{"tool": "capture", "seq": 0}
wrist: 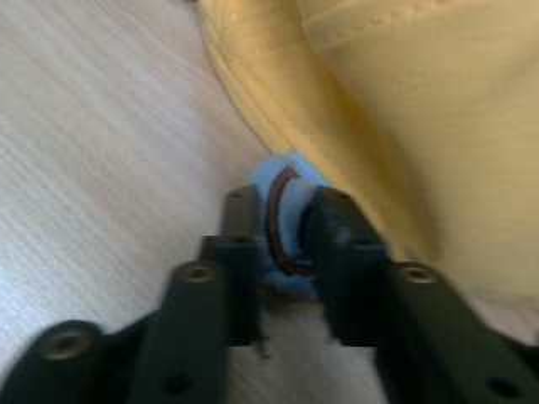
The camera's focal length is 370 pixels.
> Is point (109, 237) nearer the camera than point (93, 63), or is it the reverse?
point (109, 237)
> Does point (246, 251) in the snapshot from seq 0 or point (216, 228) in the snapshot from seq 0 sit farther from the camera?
point (216, 228) in the snapshot from seq 0
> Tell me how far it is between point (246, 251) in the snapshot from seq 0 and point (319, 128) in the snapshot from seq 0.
0.074 meters
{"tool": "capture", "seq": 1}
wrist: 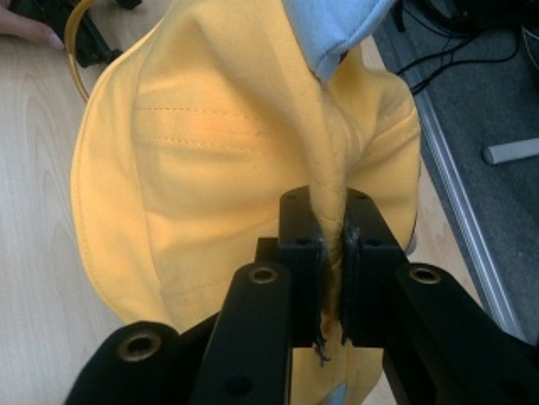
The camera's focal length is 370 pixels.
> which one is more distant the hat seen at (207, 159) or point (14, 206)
point (14, 206)
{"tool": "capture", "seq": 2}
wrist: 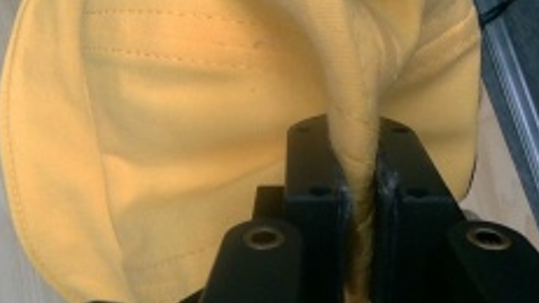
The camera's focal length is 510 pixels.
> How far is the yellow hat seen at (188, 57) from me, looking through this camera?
0.127 meters
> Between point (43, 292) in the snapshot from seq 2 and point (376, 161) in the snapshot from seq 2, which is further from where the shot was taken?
point (43, 292) in the snapshot from seq 2
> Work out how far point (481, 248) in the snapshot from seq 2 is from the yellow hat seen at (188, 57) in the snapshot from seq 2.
0.084 meters
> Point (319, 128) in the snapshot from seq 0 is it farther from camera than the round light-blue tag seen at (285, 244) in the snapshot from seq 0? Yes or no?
yes
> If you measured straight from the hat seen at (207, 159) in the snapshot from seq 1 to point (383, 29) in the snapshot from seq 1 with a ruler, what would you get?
1.542 meters
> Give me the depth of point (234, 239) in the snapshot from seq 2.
0.074 meters
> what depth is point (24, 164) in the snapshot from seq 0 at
0.112 meters
